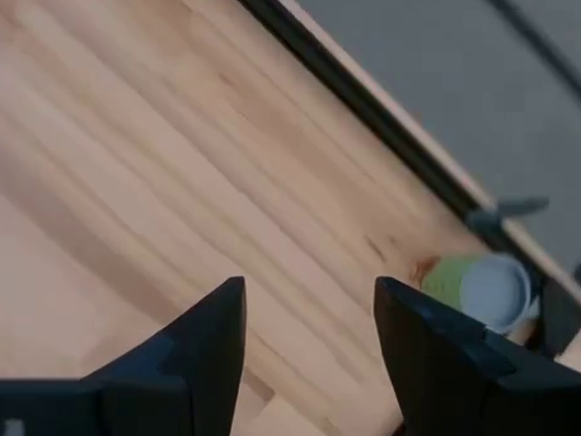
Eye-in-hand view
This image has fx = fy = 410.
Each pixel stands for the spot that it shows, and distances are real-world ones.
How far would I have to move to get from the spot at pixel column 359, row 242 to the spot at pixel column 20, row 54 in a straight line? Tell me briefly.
Estimated: 35.4 centimeters.

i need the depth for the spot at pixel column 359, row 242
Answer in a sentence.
That's 41.4 centimeters.

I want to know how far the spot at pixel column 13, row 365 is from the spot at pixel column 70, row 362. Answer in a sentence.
I get 4.6 centimeters.

